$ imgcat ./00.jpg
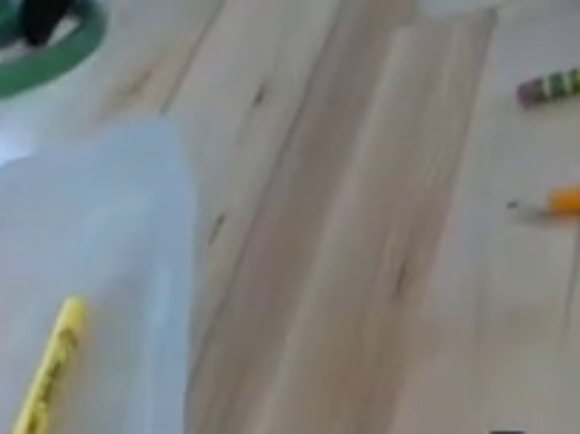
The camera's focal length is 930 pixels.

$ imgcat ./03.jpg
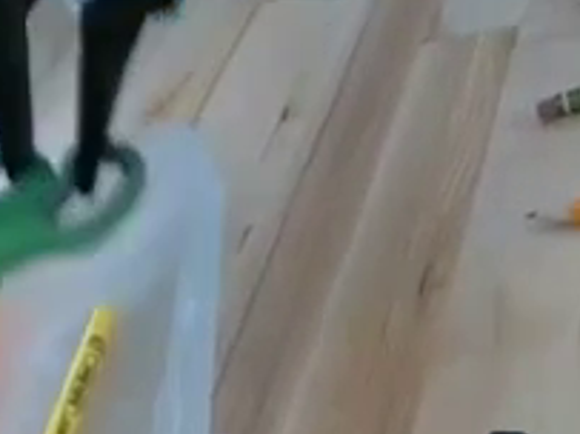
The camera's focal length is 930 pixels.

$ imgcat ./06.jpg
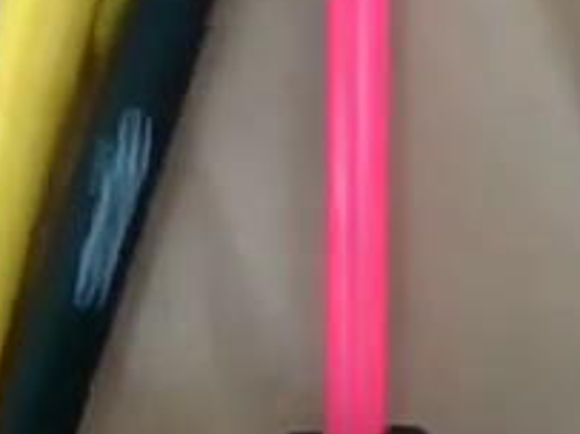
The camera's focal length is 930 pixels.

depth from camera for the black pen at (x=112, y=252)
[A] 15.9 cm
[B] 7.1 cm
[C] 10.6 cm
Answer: C
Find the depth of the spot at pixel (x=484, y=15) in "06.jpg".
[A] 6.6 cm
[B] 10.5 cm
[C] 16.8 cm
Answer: B
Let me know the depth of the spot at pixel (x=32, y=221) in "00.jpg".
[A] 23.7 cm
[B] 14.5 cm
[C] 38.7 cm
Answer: C
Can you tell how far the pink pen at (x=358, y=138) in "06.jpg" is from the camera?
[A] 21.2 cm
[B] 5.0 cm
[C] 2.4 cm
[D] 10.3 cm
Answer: D
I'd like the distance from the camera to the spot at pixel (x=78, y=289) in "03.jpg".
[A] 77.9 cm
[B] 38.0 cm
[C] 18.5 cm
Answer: B
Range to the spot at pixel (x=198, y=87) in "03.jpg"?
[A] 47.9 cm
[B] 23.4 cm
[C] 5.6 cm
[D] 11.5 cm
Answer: A
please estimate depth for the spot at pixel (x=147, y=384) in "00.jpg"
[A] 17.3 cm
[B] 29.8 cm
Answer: B
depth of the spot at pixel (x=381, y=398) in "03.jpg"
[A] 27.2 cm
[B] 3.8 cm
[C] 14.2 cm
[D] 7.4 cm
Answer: A
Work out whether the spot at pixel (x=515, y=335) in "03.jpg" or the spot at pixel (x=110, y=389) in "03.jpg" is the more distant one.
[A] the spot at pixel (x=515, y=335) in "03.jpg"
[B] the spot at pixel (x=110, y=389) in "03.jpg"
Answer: B
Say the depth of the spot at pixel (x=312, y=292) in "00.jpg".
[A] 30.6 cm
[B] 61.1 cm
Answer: A
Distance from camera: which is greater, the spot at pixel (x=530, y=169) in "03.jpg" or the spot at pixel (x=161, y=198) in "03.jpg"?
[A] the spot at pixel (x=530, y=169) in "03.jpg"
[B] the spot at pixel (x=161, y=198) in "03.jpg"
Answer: B
